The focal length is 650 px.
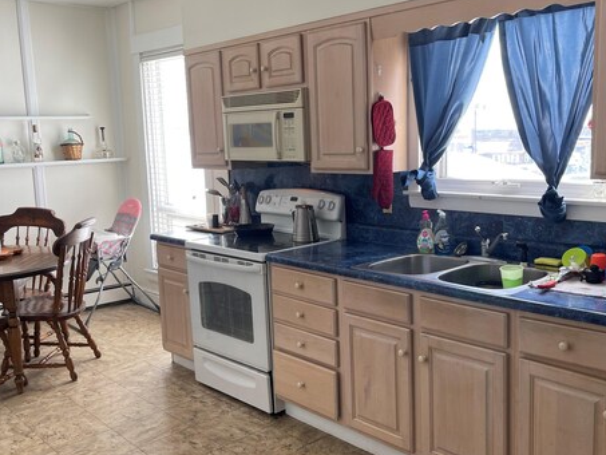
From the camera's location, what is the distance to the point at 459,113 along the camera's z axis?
3.16 m

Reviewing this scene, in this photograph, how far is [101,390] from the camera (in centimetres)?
411

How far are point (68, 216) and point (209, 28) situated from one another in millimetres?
2496

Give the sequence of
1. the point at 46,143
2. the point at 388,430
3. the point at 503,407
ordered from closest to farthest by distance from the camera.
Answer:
the point at 503,407 → the point at 388,430 → the point at 46,143

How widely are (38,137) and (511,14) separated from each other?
166 inches

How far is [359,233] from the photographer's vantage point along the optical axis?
12.2 feet

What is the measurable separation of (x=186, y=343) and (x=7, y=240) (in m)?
2.17

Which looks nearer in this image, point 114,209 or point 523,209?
point 523,209

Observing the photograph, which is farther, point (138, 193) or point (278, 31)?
point (138, 193)

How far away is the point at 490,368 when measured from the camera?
2430 mm

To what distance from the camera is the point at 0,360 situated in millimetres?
4706

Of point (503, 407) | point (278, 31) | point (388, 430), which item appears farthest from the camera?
point (278, 31)

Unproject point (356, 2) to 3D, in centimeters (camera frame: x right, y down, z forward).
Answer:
(27, -112, 324)

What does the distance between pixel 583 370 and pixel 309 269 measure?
4.51ft

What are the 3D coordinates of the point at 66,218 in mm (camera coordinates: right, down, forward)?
(-2092, -76, 5876)

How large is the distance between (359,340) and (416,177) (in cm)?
92

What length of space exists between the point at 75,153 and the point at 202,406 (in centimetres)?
291

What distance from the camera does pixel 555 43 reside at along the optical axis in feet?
8.86

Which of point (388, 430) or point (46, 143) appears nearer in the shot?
point (388, 430)

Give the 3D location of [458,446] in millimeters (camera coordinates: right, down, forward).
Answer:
(624, 879, 2594)

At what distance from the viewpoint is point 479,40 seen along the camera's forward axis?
3.01 m

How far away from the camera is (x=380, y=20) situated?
3124mm

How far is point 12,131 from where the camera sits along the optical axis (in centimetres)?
548
